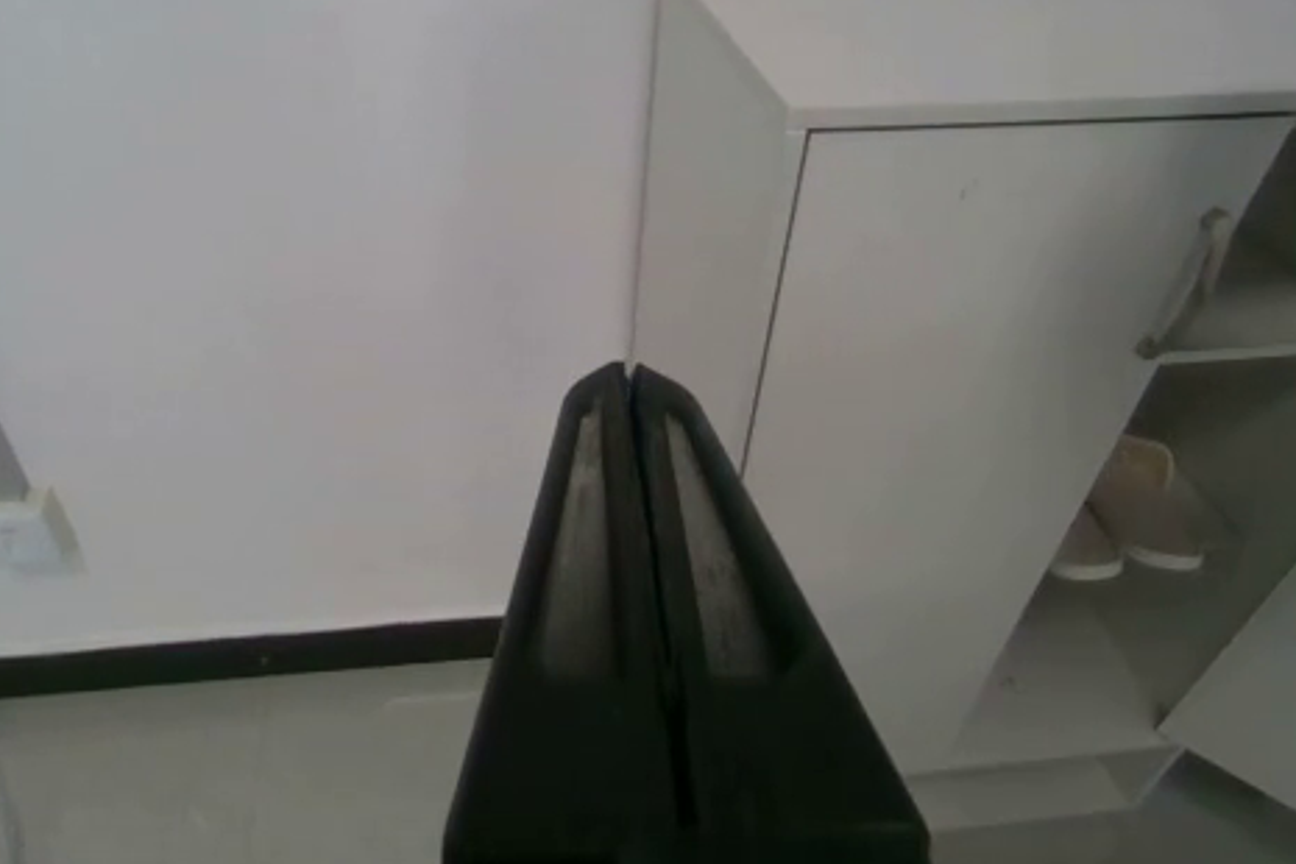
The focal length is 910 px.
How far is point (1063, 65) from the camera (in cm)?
48.5
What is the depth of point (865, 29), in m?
0.523
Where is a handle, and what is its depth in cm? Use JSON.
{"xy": [1205, 260], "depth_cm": 52.3}
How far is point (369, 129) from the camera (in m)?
0.707
